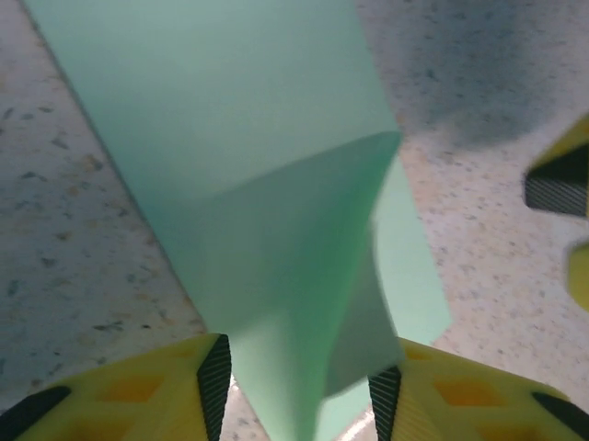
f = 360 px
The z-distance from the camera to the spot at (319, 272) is 13cm.
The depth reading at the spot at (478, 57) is 16cm.
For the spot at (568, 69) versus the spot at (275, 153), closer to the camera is the spot at (275, 153).
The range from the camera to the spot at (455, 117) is 16cm.
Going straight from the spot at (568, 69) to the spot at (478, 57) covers 8cm.
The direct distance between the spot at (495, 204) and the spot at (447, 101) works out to 6cm.
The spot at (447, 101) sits 16cm from the camera.
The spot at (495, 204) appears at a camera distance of 18cm.
